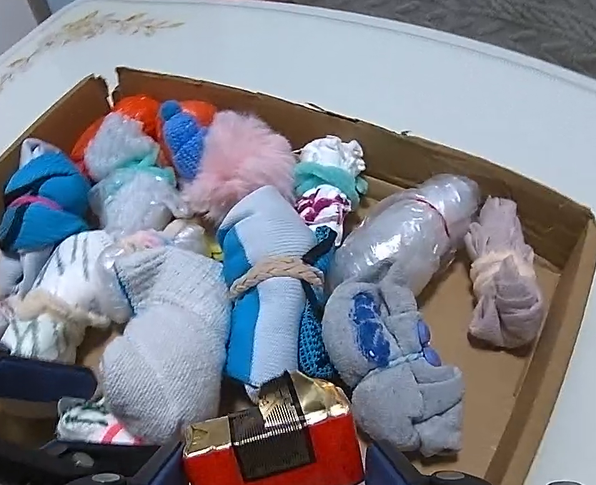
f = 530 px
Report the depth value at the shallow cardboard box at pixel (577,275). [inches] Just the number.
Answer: 7.6
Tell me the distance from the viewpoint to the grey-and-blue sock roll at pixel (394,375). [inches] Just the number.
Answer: 6.7
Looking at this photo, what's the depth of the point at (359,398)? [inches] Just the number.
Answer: 6.8
